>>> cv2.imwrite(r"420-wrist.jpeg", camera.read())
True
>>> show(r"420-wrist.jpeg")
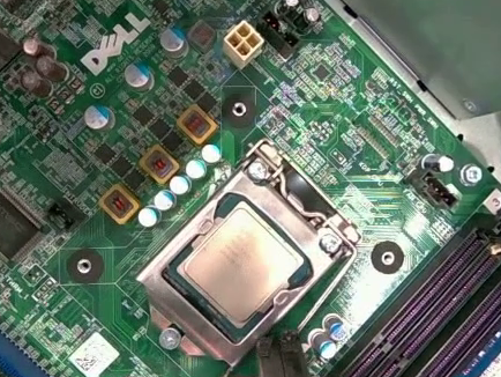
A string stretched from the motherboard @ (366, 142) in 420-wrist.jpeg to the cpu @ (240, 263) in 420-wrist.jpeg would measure 6.2cm.
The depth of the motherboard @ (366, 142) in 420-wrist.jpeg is 16.5cm.
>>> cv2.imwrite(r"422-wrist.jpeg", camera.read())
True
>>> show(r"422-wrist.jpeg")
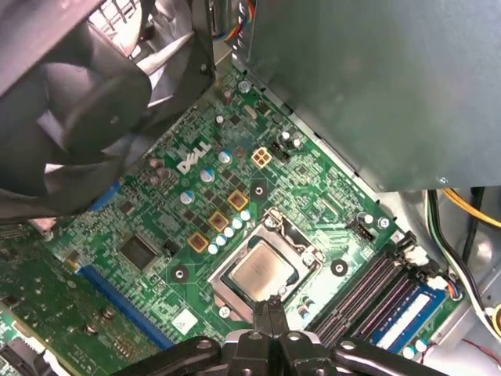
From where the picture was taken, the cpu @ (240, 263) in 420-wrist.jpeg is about 15.6cm away.
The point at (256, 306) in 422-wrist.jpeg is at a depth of 15.2cm.
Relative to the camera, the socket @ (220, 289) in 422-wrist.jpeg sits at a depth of 20.1cm.
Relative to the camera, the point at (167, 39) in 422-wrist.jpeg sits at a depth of 13.0cm.
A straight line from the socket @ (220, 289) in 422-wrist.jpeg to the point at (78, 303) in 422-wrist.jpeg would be 8.2cm long.
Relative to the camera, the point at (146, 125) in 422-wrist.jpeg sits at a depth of 15.2cm.
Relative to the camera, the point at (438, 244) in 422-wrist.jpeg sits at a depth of 20.9cm.
